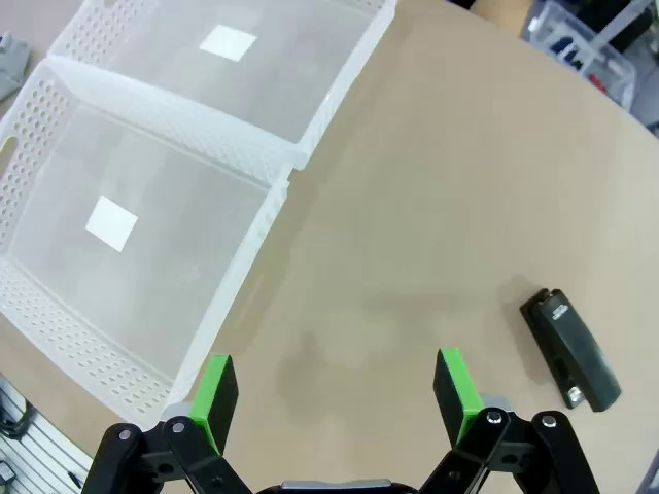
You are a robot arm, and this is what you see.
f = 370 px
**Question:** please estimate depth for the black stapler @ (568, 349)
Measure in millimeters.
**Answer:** Somewhere near 247 millimeters.

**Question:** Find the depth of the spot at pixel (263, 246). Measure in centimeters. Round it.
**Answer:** The spot at pixel (263, 246) sits about 30 centimeters away.

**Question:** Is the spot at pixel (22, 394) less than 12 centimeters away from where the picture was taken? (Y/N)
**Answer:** N

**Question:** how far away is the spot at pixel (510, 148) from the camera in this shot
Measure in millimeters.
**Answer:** 311 millimeters, roughly.

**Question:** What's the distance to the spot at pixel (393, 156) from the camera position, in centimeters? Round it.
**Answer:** It's roughly 31 centimeters from the lens.

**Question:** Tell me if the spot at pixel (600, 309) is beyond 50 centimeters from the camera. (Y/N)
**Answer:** N

